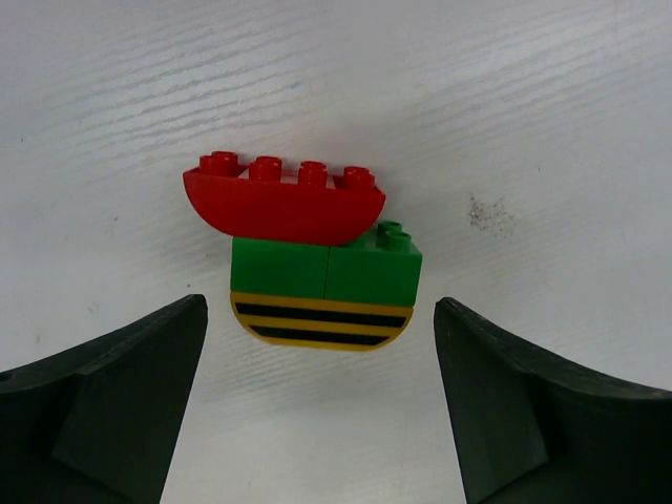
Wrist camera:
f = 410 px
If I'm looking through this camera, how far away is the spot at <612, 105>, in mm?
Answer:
153 mm
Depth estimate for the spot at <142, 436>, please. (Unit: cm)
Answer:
10.2 cm
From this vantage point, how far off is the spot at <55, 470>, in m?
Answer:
0.072 m
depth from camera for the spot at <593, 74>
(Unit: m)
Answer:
0.150 m
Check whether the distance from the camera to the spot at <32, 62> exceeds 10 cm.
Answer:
yes
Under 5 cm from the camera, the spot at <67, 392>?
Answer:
no
